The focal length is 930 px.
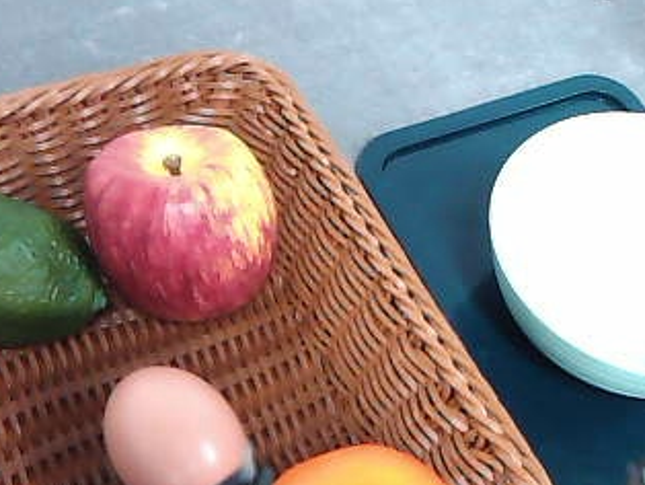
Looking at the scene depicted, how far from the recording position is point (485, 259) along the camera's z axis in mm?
436

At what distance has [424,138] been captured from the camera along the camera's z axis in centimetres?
47.4

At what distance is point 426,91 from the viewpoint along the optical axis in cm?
50.3

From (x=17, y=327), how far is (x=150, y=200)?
0.229 ft

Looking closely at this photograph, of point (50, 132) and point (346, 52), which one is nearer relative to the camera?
point (50, 132)

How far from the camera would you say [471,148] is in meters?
0.475

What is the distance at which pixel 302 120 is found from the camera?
0.404 meters

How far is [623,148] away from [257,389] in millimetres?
199

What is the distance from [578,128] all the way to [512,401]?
0.127 meters

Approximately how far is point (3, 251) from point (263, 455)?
0.121m

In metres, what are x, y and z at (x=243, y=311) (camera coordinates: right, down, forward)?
(-0.033, 0.029, 0.404)

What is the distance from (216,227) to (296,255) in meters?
0.060

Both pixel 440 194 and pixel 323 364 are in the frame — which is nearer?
pixel 323 364

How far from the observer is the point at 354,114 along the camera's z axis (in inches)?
19.31

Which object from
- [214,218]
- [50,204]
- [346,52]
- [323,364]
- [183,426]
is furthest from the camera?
[346,52]

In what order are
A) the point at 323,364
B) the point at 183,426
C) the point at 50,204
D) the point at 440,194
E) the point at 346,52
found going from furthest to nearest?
the point at 346,52, the point at 440,194, the point at 50,204, the point at 323,364, the point at 183,426

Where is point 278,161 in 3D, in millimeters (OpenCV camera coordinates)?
(-19, -35, 411)

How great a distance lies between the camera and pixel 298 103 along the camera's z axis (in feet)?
1.341

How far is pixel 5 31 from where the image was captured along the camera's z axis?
0.514 meters

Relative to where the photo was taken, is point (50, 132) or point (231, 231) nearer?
point (231, 231)

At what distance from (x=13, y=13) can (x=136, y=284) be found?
0.748ft

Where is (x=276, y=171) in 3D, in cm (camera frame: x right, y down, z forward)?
(-2.0, -3.1, 41.3)

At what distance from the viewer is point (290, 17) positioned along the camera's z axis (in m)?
0.532
